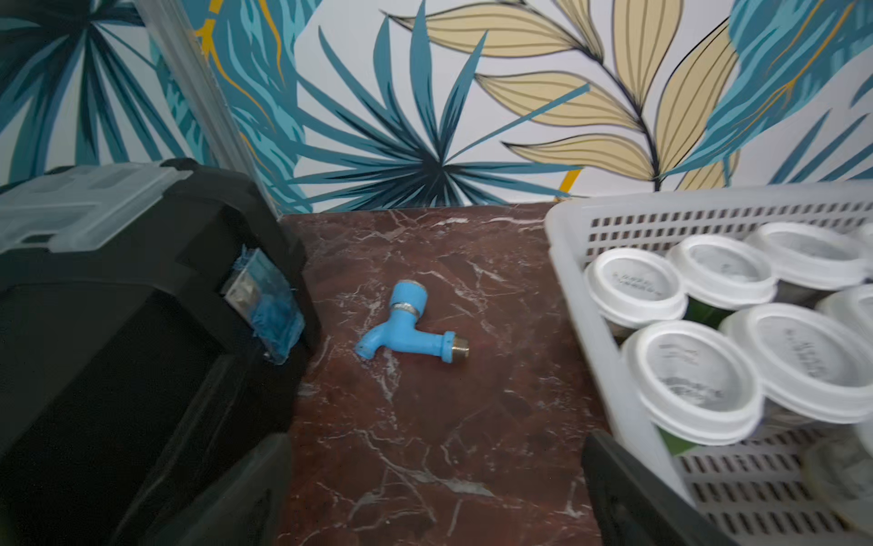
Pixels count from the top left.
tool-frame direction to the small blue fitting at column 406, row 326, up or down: down
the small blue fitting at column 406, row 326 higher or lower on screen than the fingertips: higher
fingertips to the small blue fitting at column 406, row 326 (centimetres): 20.7
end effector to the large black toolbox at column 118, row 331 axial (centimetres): 4.3
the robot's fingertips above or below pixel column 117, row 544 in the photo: above
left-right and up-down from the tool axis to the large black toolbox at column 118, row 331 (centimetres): left: 13.6; up: 0.8
